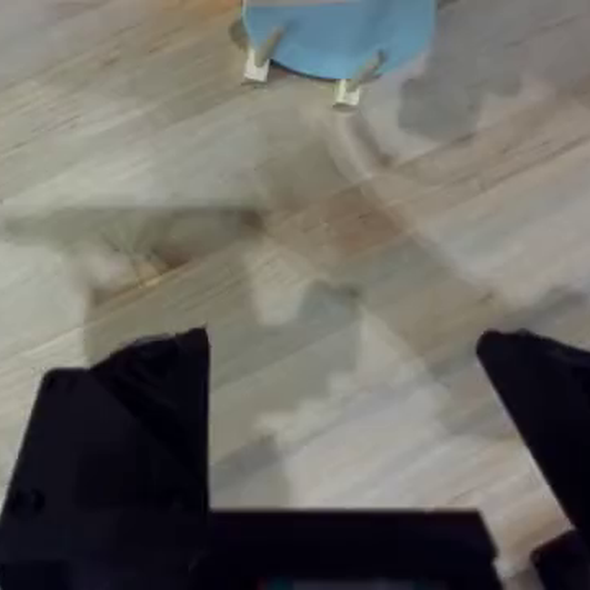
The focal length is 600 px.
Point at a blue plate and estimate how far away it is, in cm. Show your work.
Location: (340, 31)
Edges: (254, 39), (430, 39)
Size in the image = 430 - 254 = 176 px
Actual size ≈ 10.8 cm
Depth = focal length · actual size / size in the image = 600 · 10.8 / 176 = 36.8 cm
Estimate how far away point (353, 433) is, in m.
0.44
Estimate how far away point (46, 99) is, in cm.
40.4
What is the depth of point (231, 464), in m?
0.43
